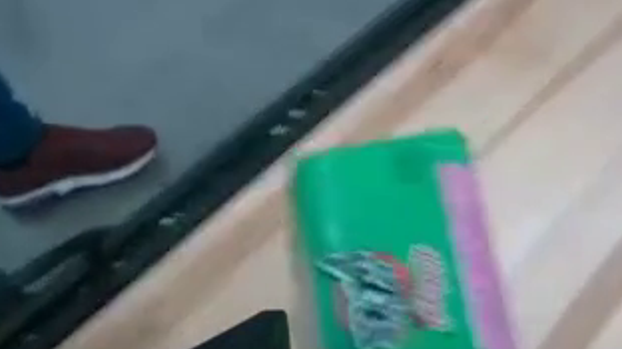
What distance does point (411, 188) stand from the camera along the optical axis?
12.5 cm

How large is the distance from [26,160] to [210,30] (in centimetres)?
40.6

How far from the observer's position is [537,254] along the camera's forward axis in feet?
0.825

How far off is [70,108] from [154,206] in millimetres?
1042

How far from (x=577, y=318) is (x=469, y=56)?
0.129 meters

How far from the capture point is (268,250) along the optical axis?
0.836 ft

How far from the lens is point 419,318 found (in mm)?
114

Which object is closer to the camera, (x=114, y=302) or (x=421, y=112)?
(x=114, y=302)

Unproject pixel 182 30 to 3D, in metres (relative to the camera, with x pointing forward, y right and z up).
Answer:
(1.310, -0.233, 0.268)

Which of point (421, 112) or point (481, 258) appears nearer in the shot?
point (481, 258)

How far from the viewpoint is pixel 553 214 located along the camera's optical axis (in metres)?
0.260

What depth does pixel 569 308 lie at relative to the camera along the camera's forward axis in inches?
9.48

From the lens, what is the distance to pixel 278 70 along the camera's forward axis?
1267mm

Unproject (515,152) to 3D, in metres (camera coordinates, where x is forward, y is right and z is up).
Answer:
(0.273, 0.090, 0.010)

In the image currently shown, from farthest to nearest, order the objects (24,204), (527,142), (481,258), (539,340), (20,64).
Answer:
(20,64) → (24,204) → (527,142) → (539,340) → (481,258)

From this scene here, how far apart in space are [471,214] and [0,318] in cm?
16.6

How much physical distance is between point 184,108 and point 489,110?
3.274ft

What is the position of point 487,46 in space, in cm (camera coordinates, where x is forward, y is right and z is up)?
(29.9, 8.4, 6.0)

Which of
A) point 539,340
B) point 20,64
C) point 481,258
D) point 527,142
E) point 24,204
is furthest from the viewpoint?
point 20,64

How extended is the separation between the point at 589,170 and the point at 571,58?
0.060m

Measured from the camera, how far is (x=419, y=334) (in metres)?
0.113

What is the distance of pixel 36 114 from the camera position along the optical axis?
1.229 metres

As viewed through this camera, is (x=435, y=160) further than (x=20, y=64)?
No
